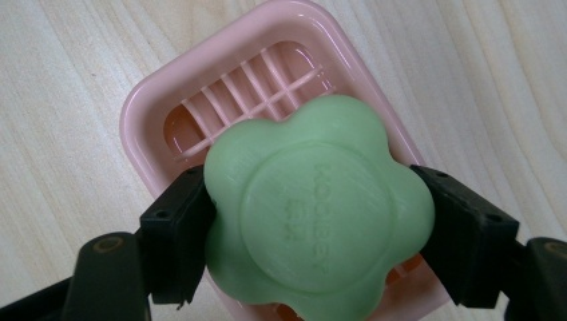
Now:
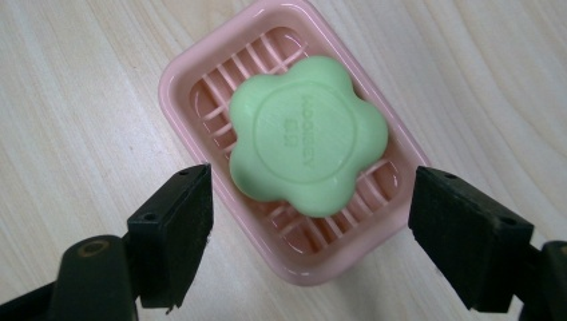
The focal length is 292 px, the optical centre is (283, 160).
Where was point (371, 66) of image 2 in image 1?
[395, 92]
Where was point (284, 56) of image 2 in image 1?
[291, 78]
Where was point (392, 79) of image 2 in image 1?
[419, 110]
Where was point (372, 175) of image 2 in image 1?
hidden
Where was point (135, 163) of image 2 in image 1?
[96, 198]
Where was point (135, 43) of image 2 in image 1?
[95, 42]
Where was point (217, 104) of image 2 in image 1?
[202, 135]
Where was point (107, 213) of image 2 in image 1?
[60, 257]
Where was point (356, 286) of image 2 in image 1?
out of view
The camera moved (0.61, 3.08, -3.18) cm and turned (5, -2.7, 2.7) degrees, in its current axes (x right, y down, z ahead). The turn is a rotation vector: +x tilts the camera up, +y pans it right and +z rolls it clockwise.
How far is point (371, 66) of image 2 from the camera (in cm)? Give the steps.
Match in image 1: (395, 92)
Lens distortion: small
Corrected for the turn = (395, 92) rotated by (-5, 2.7, -2.7) degrees = (406, 112)
Parallax in y = 112 - 66 = 46 px
Pixels from centre = 112 - 160 = -48 px
Depth = (focal length × move down - pixels from centre × move ahead) / parallax = (292 × 3.08 - (-48) × (-3.18)) / 46 = (899.36 - 152.64) / 46 = 746.72 / 46 = 16.2 cm
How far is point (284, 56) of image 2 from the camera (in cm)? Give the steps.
Match in image 1: (291, 78)
Lens distortion: small
Corrected for the turn = (291, 78) rotated by (-5, 2.7, -2.7) degrees = (301, 104)
Parallax in y = 104 - 56 = 48 px
Pixels from centre = 104 - 160 = -56 px
Depth = (focal length × move down - pixels from centre × move ahead) / parallax = (292 × 3.08 - (-56) × (-3.18)) / 48 = (899.36 - 178.08) / 48 = 721.28 / 48 = 15.0 cm
